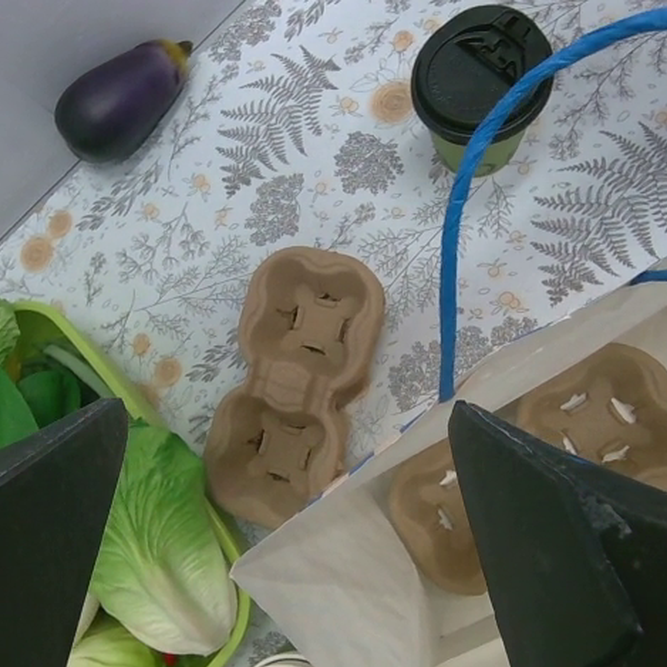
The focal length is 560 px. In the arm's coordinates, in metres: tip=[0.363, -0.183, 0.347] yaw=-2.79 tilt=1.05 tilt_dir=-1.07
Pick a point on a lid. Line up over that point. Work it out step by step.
Lid: pixel (485, 49)
Spot straight below the gripper: (394, 428)
Offset right in the picture ≈ 0.075 m
Offset up in the picture ≈ 0.240 m
Picture right, in the arm's axes = (cos(yaw), sin(yaw)) = (cos(-2.79), sin(-2.79)) = (-0.939, -0.344)
Picture up, in the arm's axes = (-sin(yaw), cos(yaw)) = (0.344, -0.939)
Move = offset right · picture right + offset up · picture up = 0.075 · (-0.939, -0.344) + 0.240 · (0.344, -0.939) = (0.012, -0.251) m
New position = tip + move = (0.363, -0.183) + (0.012, -0.251) = (0.375, -0.434) m
Length of the move = √(0.012² + (-0.251)²) = 0.251 m
Already lined up (within 0.02 m)? 0.251 ≥ 0.02, so no
